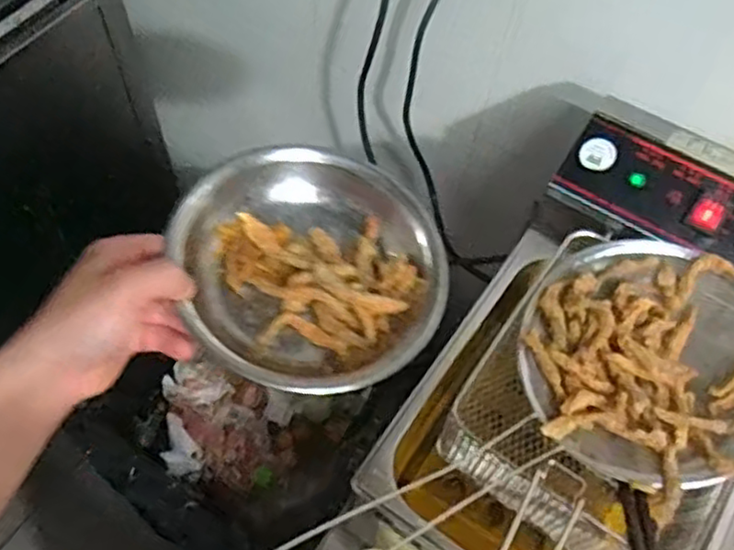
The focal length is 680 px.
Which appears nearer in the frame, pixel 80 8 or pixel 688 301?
pixel 688 301

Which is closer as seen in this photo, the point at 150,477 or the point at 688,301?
the point at 688,301

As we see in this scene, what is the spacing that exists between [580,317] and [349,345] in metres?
0.207

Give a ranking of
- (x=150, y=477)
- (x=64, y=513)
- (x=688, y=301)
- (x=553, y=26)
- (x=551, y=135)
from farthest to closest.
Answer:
1. (x=64, y=513)
2. (x=150, y=477)
3. (x=551, y=135)
4. (x=553, y=26)
5. (x=688, y=301)

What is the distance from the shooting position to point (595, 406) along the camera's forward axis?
0.520 meters

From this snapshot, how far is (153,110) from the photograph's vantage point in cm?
111.3

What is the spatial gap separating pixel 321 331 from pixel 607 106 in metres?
0.398

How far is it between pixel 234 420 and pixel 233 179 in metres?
0.633

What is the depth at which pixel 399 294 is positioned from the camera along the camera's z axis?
1.477 feet

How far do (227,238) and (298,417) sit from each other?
657mm

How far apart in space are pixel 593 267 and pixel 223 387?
2.034ft

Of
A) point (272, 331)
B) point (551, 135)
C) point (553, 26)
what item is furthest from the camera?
point (551, 135)

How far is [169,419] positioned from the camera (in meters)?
0.982

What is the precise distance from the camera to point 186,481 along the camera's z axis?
951mm

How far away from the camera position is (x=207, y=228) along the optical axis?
0.434m

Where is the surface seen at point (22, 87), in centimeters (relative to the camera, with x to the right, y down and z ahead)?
(-46.1, -25.1, 86.4)

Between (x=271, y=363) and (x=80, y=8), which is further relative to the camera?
(x=80, y=8)

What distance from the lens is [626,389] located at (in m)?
0.521

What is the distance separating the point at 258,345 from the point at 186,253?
0.244 feet

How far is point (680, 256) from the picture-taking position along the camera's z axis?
565mm

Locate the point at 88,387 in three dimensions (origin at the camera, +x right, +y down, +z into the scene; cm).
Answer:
(-15.6, 6.3, 36.8)

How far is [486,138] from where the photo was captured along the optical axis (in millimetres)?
829

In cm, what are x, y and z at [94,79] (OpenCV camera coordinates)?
(-40.0, -28.7, 95.5)
